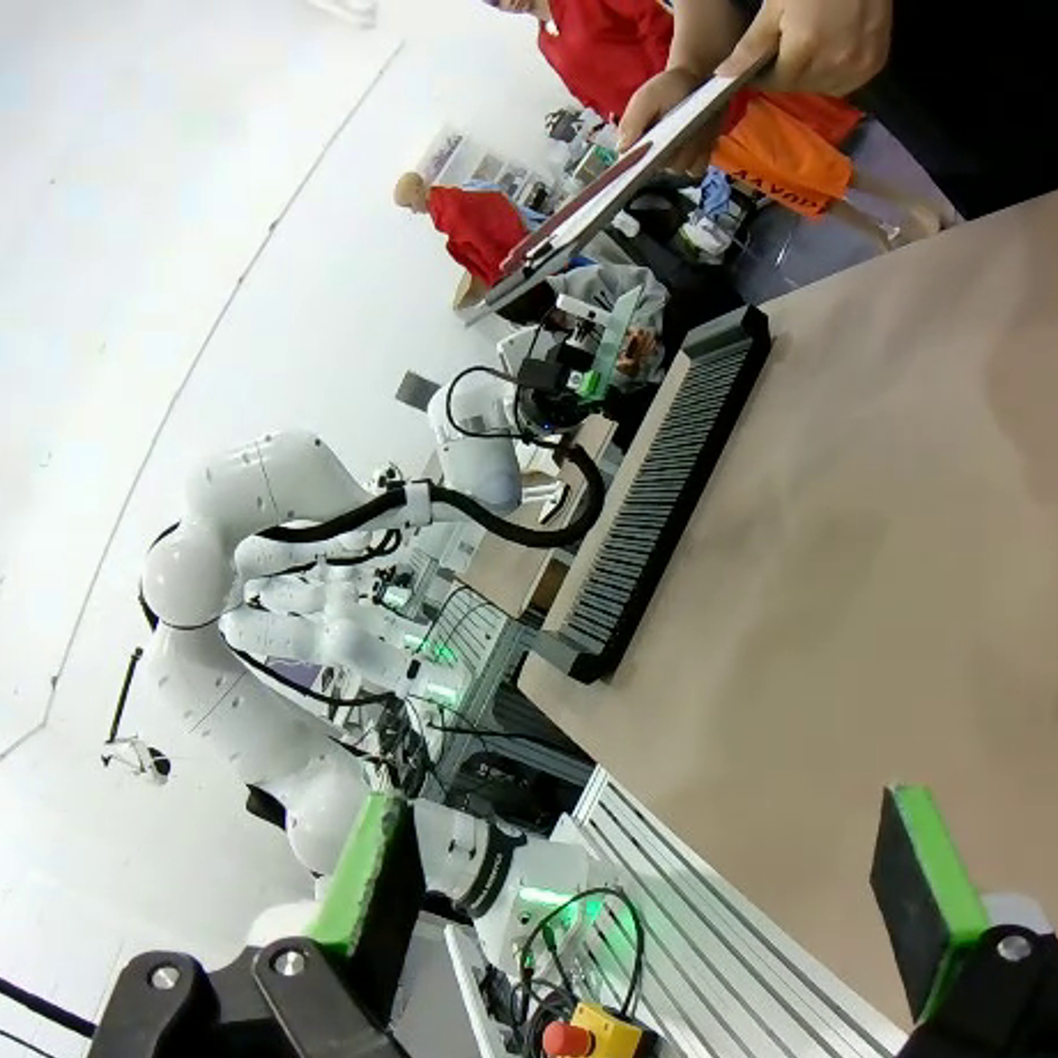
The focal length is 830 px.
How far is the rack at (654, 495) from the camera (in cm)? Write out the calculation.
True span ≈ 47.9 cm
Edge pixels: (567, 672), (744, 308)
Apparent span = √((744 - 567)² + (672 - 308)²) = 405 px
Depth = focal length × true span / apparent span = 830 × 47.9 / 405 = 98.2 cm
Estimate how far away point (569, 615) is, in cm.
105.8
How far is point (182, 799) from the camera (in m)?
4.684
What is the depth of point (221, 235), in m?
4.568
